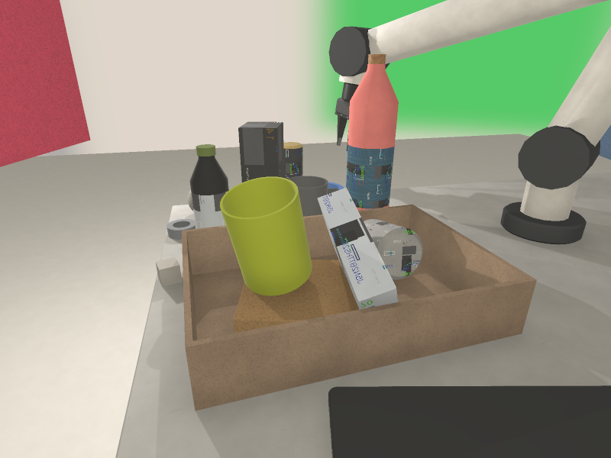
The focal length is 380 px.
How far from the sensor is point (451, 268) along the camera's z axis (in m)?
0.567

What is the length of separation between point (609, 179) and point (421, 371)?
1011mm

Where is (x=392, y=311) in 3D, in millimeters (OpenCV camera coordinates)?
(87, 83, 386)

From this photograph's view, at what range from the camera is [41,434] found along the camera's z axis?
1.158 meters

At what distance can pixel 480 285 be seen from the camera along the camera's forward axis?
0.511 m

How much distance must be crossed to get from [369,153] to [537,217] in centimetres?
33.1

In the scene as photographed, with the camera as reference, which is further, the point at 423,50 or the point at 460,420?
the point at 423,50

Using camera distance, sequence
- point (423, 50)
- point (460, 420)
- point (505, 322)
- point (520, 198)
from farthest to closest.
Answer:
point (520, 198) → point (423, 50) → point (505, 322) → point (460, 420)

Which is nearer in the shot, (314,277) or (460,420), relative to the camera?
(460,420)

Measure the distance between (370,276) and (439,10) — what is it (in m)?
0.604

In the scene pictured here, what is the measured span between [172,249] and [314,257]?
0.813 ft

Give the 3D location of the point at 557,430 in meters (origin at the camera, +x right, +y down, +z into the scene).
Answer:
(0.214, 0.172, 0.327)

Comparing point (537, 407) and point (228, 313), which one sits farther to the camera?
point (228, 313)

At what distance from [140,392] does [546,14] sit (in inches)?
31.67

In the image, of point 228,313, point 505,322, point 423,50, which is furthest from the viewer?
point 423,50

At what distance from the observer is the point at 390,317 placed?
15.29 inches

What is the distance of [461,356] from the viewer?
427 mm

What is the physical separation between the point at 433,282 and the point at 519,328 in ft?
0.431

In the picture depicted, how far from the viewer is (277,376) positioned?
0.374 metres

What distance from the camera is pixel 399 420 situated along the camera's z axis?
336 mm

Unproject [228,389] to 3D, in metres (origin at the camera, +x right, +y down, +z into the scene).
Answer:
(-0.072, 0.151, 0.362)

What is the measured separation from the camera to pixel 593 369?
40.9cm

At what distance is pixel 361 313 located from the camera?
37.5cm
